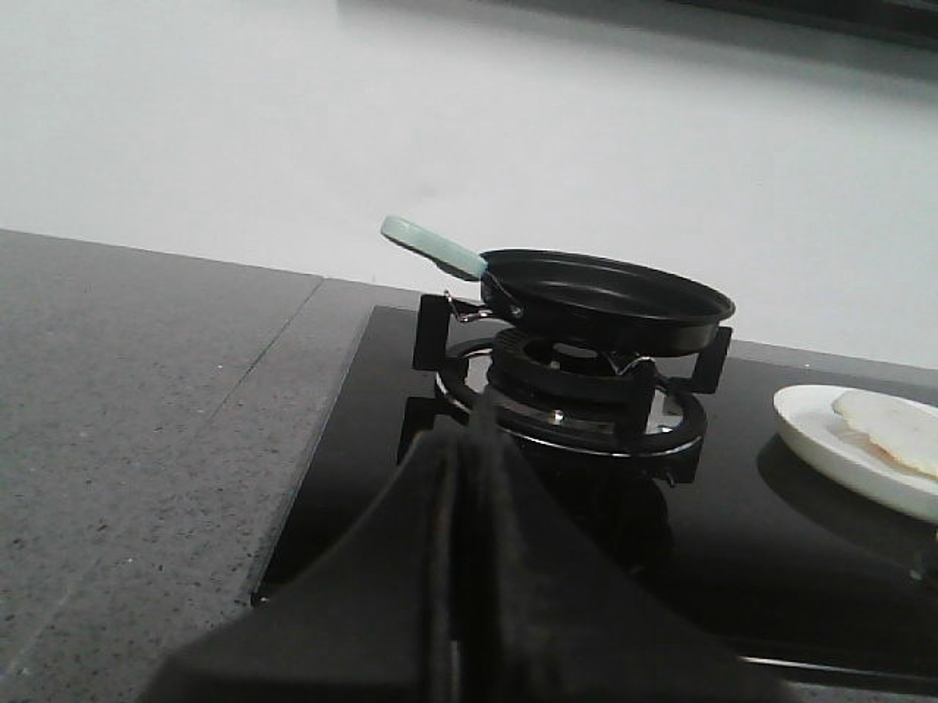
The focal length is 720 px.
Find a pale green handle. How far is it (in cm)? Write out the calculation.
Location: (458, 259)
Endpoints: (383, 223), (482, 273)
Span in pixels = √((482 − 383)² + (273 − 223)²) = 111 px
True span ≈ 6.2 cm
Depth = focal length × true span ÷ span in pixels = 720 × 6.2 ÷ 111 = 40.2 cm
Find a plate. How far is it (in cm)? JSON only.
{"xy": [809, 438], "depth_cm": 43.0}
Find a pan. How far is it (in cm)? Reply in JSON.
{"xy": [554, 308], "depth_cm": 39.3}
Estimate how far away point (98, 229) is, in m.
0.716
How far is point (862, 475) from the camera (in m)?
0.404
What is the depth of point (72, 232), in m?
0.716
